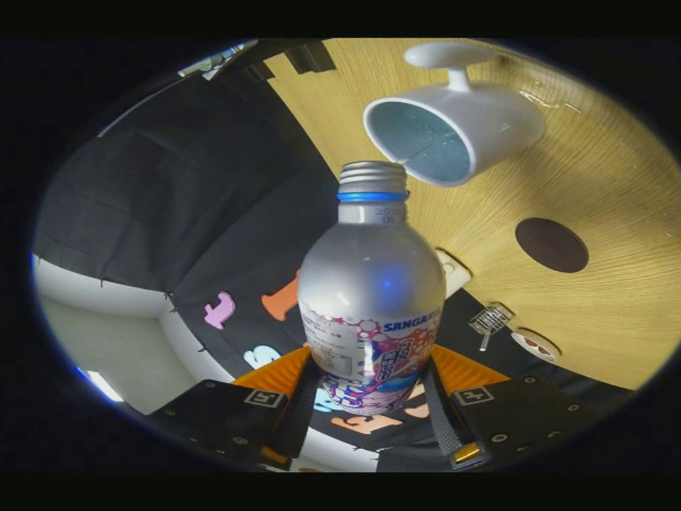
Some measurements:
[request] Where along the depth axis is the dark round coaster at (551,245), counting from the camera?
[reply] 5.2 in
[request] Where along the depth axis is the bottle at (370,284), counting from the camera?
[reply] 3.0 in
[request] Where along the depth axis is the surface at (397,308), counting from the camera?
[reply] 3.0 in
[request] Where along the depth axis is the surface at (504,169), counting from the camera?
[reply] 4.9 in
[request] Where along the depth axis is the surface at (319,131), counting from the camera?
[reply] 14.3 in
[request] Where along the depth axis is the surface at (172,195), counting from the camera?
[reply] 20.7 in
